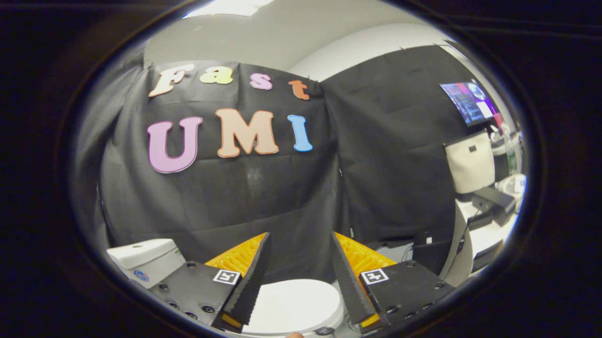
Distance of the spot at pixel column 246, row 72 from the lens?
32.1 in
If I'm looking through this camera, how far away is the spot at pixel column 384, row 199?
40.5 in
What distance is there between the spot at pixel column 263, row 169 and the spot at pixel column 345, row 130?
31.1 in
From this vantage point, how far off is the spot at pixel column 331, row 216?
38.6 in
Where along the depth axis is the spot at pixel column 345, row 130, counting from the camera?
47.0 in
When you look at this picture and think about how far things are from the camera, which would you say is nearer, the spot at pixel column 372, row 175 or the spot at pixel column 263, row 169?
The spot at pixel column 263, row 169
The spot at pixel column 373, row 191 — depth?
42.5 in
